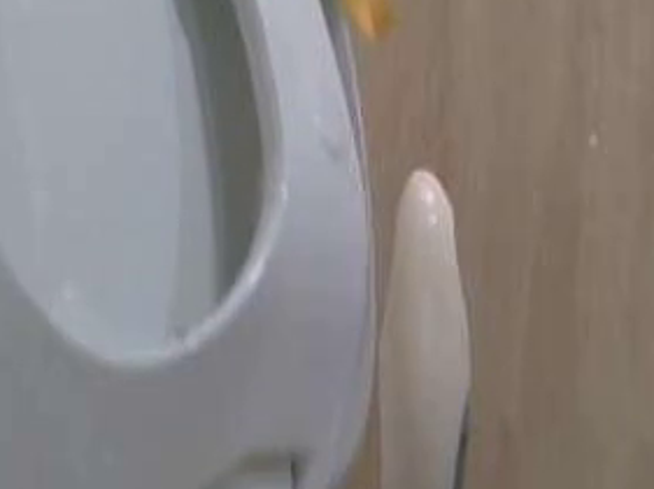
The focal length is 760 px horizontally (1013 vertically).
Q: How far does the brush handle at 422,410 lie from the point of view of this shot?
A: ~17.6 centimetres
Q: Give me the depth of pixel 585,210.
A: ~72.9 centimetres
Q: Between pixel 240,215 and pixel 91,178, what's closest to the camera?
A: pixel 91,178
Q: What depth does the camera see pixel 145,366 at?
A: ~35.9 centimetres
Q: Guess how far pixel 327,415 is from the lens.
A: ~48.2 centimetres
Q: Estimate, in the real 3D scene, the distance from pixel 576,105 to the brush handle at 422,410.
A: ~63.5 centimetres
